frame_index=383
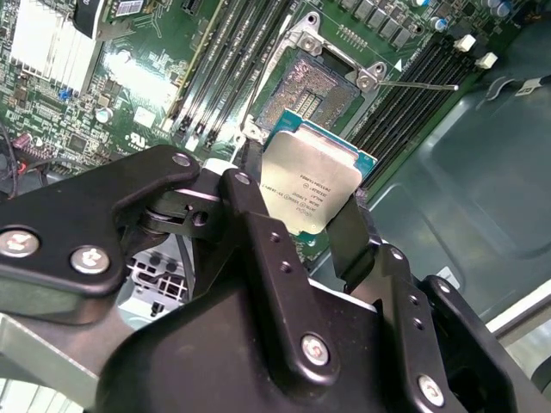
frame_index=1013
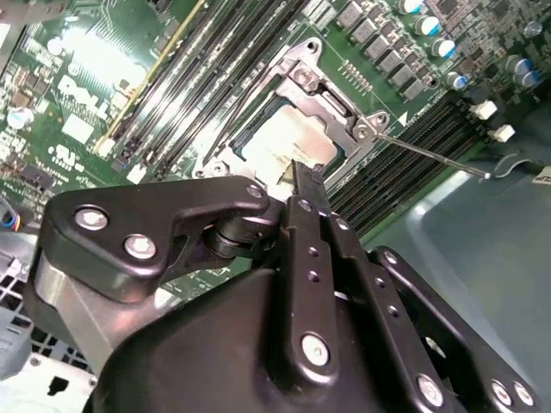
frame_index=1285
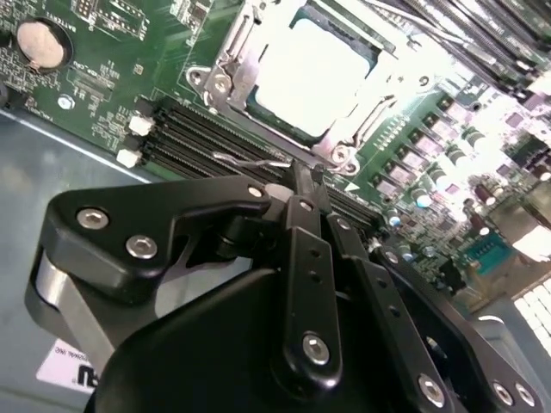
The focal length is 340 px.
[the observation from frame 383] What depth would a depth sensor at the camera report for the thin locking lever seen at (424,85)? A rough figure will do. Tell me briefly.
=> Roughly 9 in from the viewpoint.
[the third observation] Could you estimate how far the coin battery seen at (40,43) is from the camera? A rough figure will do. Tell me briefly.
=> Looks like 6 in.
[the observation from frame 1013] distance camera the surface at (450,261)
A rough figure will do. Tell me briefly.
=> It's 7 in away.
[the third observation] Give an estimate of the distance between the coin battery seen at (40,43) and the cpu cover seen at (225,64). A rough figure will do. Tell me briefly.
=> ~3 in
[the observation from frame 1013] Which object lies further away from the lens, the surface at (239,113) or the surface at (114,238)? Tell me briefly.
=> The surface at (239,113), I'd say.
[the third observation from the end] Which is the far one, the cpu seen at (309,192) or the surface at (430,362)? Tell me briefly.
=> The cpu seen at (309,192), I'd say.
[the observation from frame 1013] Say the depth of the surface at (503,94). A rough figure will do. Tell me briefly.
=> Looks like 7 in.
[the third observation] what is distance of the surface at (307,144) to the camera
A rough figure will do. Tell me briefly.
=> 7 in.
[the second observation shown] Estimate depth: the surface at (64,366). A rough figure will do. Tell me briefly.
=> It's roughly 7 in from the lens.
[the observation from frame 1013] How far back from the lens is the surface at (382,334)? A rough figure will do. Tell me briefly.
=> The camera is 3 in from the surface at (382,334).
